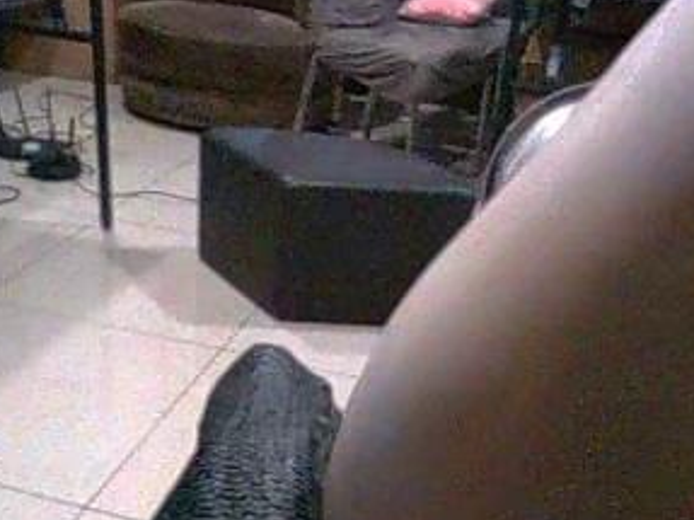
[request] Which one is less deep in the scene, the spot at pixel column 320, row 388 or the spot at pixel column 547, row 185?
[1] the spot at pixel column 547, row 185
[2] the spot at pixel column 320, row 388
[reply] [1] the spot at pixel column 547, row 185
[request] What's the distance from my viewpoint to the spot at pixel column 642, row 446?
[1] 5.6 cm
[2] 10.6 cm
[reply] [1] 5.6 cm
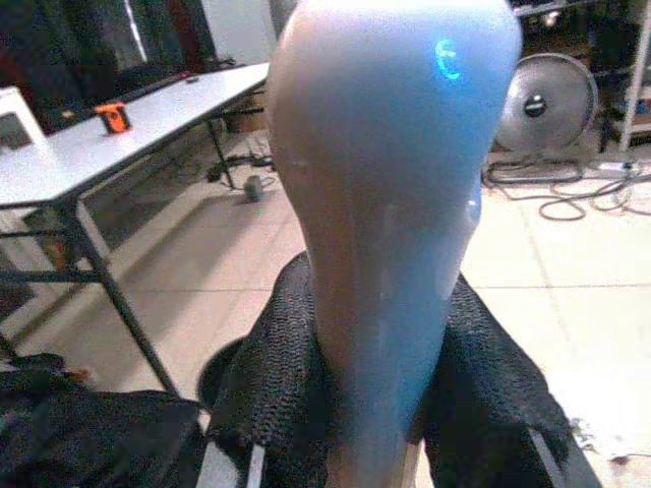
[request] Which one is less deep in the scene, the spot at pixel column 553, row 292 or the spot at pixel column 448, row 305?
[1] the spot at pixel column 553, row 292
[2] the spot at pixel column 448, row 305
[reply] [2] the spot at pixel column 448, row 305
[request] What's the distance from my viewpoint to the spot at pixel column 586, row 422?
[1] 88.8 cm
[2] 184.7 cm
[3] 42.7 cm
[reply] [1] 88.8 cm
